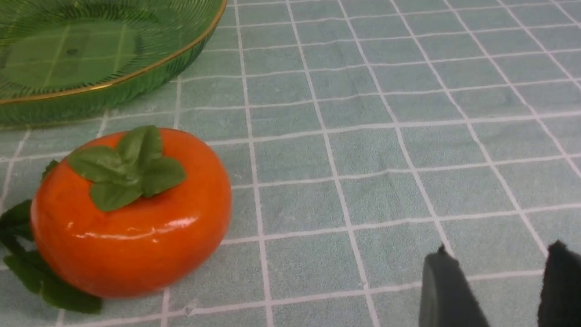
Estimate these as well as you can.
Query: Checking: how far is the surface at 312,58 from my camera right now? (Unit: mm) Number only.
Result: 388
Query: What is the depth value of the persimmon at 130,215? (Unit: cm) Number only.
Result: 21.0
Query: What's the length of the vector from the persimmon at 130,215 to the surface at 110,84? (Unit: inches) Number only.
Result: 5.4
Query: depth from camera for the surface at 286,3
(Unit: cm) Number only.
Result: 45.2
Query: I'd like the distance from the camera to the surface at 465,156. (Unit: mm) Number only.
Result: 305
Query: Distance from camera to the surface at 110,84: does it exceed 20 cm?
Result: Yes
